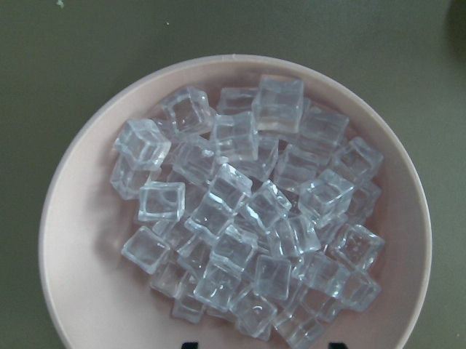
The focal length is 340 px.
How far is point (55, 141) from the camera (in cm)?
26.5
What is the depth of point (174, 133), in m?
0.201
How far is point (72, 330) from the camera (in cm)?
17.9
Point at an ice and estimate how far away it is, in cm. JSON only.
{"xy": [141, 142], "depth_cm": 19.3}
